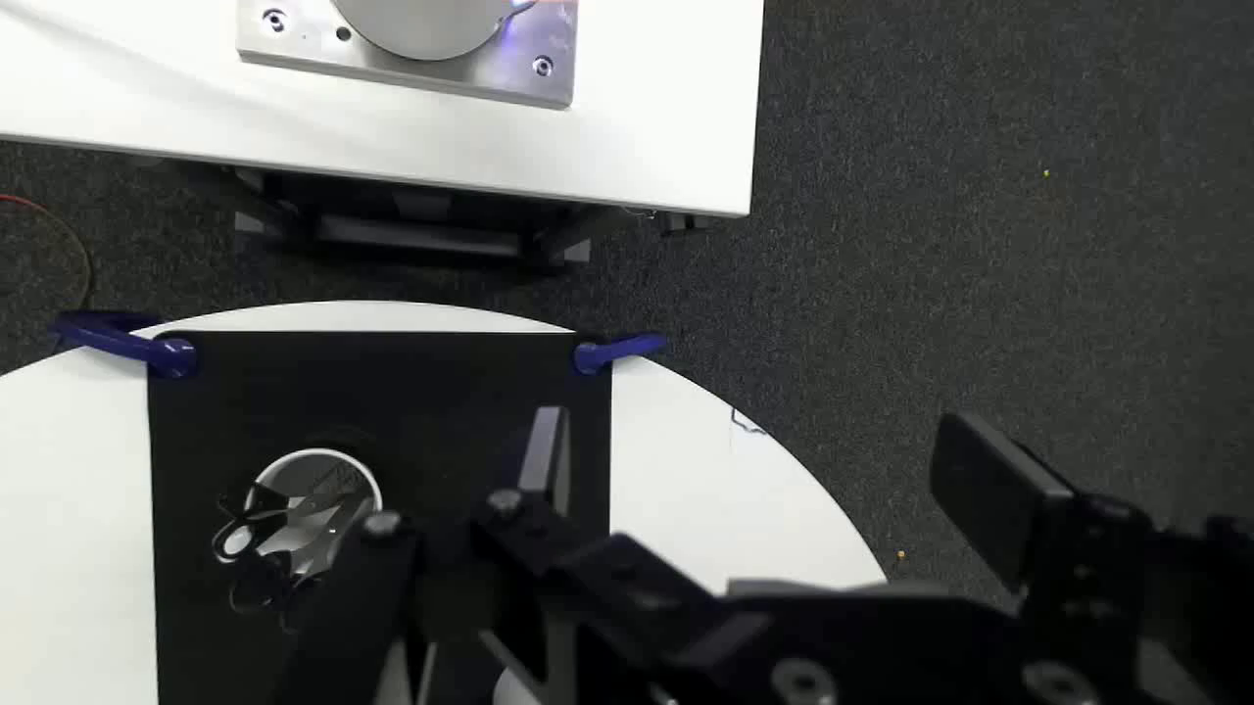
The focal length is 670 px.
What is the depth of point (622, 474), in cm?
62.5
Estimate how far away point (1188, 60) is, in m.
1.73
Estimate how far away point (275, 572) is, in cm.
44.7
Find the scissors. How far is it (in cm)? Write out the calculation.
Position in the image: (255, 525)
Edge pixels: (259, 485), (282, 527)
Size in pixels = sqrt((282 - 259)^2 + (527 - 485)^2) = 48 px
True size: about 3.4 cm
Depth = focal length * true size / size in pixels = 670 * 3.4 / 48 = 47.5 cm
